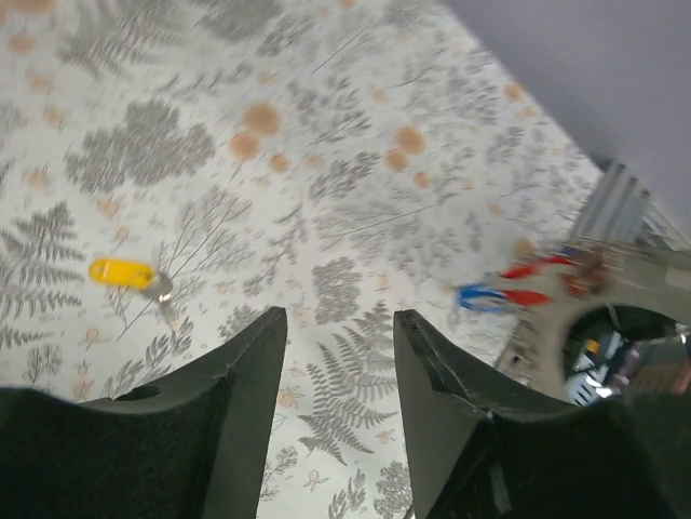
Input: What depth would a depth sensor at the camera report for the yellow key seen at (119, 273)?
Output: Depth: 13.6 inches.
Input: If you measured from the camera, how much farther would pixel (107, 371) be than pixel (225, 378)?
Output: About 9.5 inches.
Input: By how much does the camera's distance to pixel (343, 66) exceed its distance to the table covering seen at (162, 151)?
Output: Roughly 4.7 inches farther from the camera.
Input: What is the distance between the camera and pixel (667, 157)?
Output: Maybe 24.7 inches.
